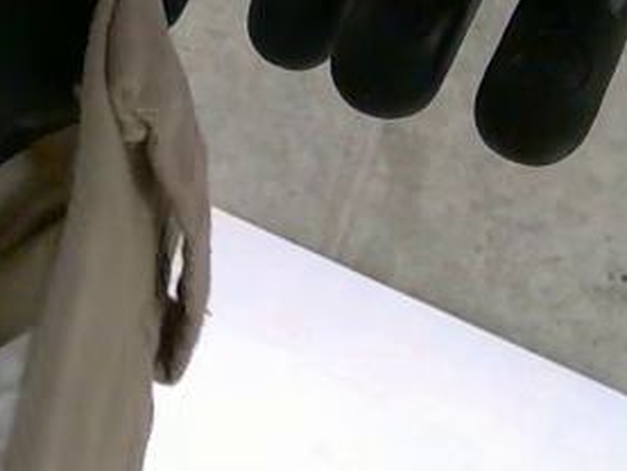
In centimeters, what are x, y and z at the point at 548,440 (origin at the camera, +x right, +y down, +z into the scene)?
(13.7, 11.9, 54.7)

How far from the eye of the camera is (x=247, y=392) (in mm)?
490

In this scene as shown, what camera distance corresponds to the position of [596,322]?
0.654m

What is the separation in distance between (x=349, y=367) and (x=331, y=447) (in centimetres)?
9.4

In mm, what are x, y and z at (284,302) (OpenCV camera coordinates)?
(-21, 44, 619)

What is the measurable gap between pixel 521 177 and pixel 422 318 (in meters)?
0.125

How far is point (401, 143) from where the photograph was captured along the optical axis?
2.266 feet

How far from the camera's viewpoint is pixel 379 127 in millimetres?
695

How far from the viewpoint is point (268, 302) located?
2.003 feet

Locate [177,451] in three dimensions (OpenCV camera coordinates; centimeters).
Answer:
(-6.3, 9.9, 42.0)

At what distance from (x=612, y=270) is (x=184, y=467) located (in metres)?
0.361

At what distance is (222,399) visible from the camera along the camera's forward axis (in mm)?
475

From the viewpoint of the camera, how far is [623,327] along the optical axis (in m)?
0.647

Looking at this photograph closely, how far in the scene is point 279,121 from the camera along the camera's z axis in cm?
73.2

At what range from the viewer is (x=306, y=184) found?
0.733 m
